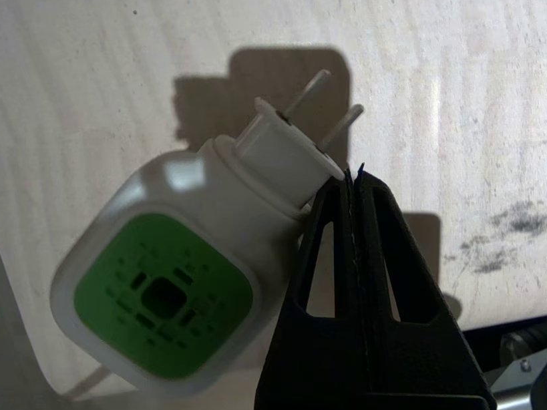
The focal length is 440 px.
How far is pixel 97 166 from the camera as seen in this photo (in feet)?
0.614

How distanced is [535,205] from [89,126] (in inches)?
7.53

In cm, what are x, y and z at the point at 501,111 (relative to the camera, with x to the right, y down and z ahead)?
(9.5, -3.9, 17.2)

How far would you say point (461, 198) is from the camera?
0.180m

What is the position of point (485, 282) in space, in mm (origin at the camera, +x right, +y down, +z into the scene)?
(96, 35, 188)

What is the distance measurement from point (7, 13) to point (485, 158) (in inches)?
7.89

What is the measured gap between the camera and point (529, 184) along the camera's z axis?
0.582 ft

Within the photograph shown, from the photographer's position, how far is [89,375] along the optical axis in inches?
8.09

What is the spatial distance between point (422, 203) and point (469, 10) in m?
0.080

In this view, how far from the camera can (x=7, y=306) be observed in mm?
1095

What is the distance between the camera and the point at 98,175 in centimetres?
18.8

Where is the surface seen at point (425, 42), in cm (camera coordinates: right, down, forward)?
(6.1, -6.5, 16.9)

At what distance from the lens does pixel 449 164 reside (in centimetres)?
17.8

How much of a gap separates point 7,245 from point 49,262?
18mm

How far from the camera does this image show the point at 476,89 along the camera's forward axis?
0.171 metres

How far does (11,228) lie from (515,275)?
220 mm

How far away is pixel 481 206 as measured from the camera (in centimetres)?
18.0

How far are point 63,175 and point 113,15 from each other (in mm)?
68
